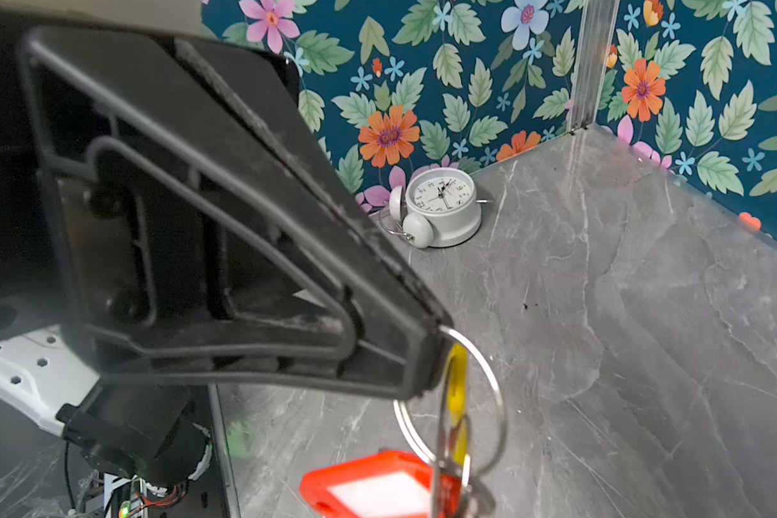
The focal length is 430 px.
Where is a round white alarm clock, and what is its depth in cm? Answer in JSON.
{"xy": [438, 213], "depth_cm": 59.7}
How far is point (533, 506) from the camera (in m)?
0.401
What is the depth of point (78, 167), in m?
0.077
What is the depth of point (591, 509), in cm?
39.4
